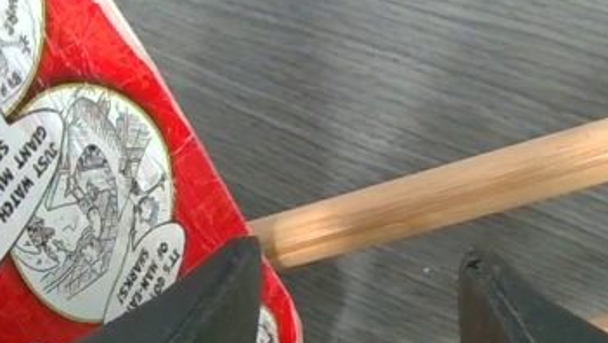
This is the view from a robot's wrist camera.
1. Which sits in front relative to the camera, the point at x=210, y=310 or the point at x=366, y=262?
The point at x=210, y=310.
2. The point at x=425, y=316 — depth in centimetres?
22.7 cm.
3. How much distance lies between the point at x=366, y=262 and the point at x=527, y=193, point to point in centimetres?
7.0 cm.
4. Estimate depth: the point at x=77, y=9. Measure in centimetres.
14.1 cm.
